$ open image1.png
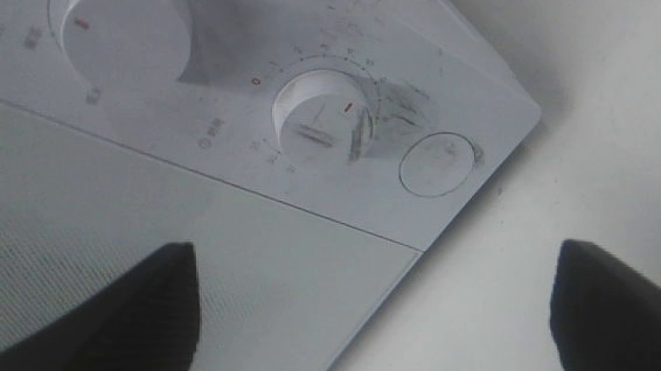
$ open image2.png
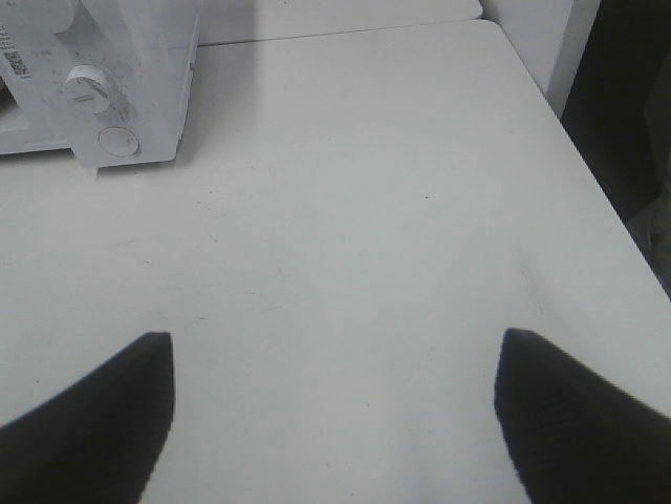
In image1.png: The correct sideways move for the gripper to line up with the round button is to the right.
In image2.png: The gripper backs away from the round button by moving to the right.
